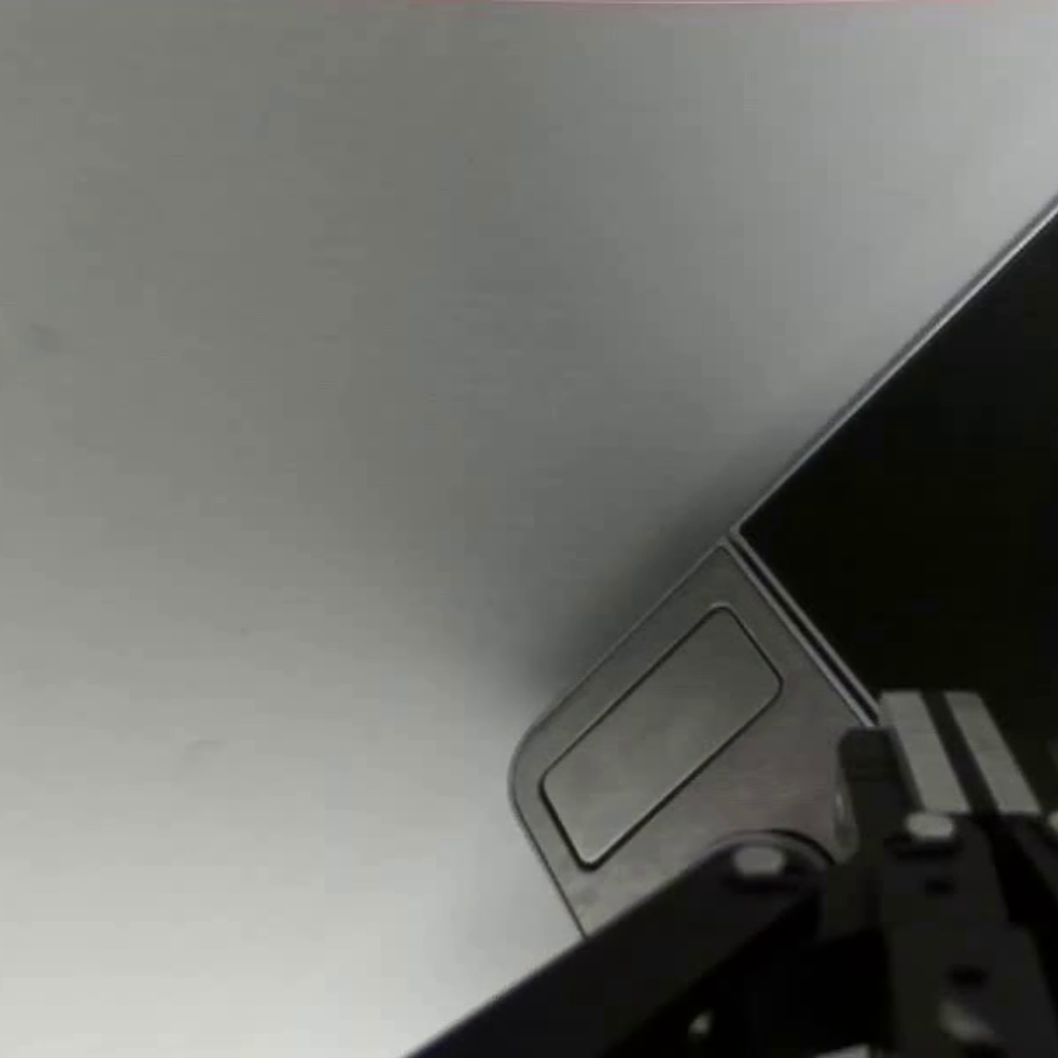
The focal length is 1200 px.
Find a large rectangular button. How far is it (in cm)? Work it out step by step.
Position in the image: (660, 739)
Endpoints: (561, 826), (754, 644)
Size in pixels = sqrt((754 - 561)**2 + (826 - 644)**2) = 265 px
True size ~ 5.9 cm
Distance from the camera = focal length * true size / size in pixels = 1200 * 5.9 / 265 = 26.7 cm
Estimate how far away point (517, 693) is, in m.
0.284
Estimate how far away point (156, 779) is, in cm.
24.4
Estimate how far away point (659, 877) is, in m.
0.245
